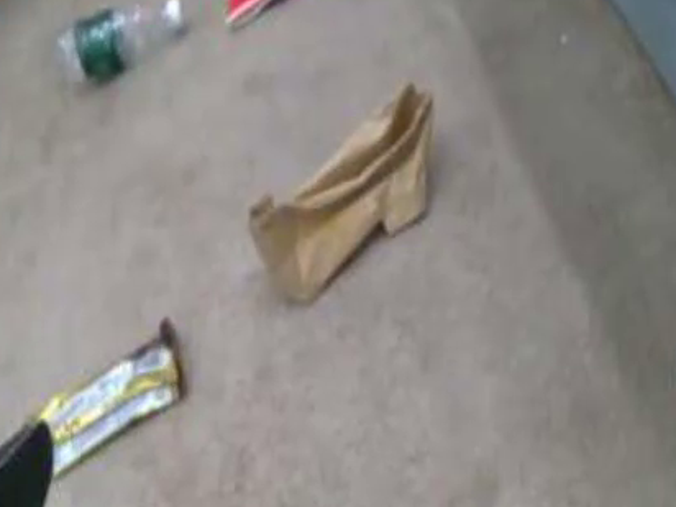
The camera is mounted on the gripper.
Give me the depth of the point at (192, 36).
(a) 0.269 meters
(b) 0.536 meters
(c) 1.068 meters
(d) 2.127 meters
c

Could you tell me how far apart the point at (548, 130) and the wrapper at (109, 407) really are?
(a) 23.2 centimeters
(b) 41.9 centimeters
b

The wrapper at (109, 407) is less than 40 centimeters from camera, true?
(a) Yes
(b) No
b

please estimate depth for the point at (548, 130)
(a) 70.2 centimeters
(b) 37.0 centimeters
a

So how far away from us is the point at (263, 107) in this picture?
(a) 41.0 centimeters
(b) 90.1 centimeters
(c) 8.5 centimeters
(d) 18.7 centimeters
b

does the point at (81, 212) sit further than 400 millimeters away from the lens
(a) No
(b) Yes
b

